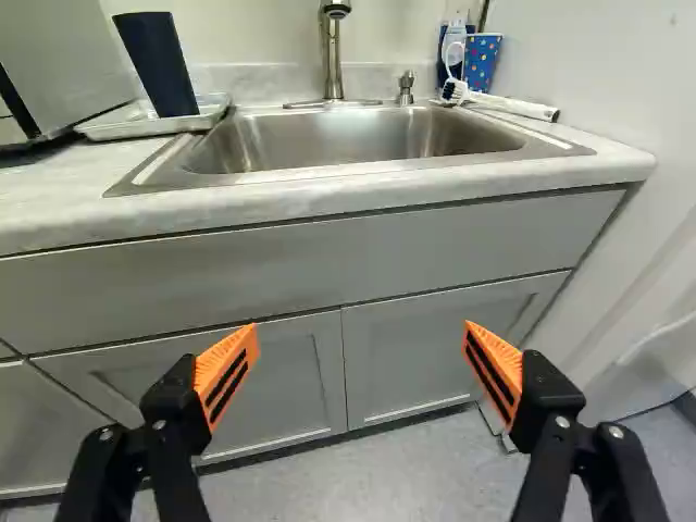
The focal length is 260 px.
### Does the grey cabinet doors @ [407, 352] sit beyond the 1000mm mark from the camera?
no

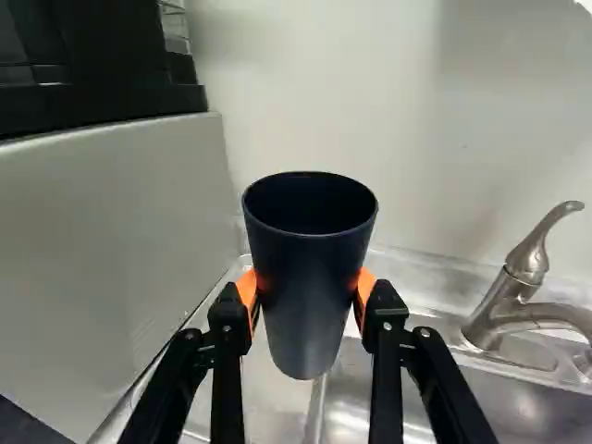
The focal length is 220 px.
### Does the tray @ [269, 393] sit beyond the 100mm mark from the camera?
yes

